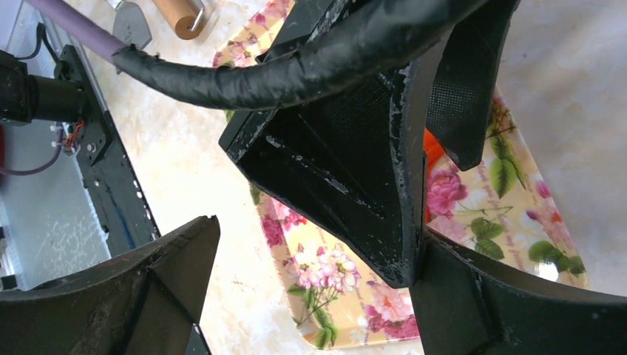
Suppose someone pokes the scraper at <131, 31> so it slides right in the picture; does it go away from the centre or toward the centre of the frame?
Toward the centre

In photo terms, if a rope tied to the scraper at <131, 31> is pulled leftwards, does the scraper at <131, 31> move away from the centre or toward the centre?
Away from the centre

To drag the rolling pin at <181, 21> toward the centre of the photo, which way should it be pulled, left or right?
Right

